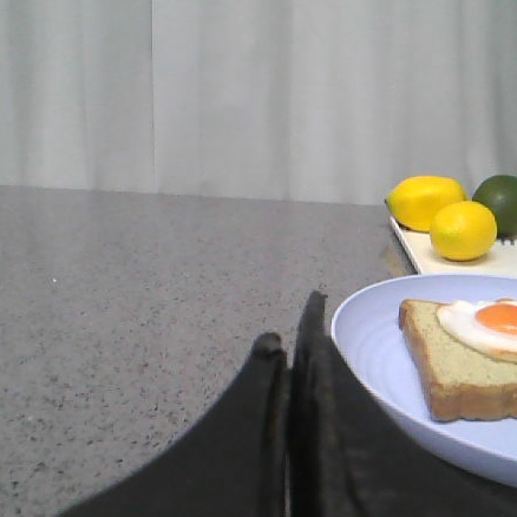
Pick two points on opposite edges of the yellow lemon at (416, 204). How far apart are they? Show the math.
True size: about 7.1 cm
Endpoints: (398, 220), (447, 178)
Size in the image = sqrt((447 - 398)^2 + (220 - 178)^2) = 65 px
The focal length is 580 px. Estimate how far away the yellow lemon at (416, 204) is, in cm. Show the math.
Depth = focal length * true size / size in the image = 580 * 7.1 / 65 = 63.4 cm
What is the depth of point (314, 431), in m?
0.087
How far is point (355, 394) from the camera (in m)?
0.094
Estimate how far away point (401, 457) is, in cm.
7.4
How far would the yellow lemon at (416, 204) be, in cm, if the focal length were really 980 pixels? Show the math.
Depth = focal length * true size / size in the image = 980 * 7.1 / 65 = 107.0 cm
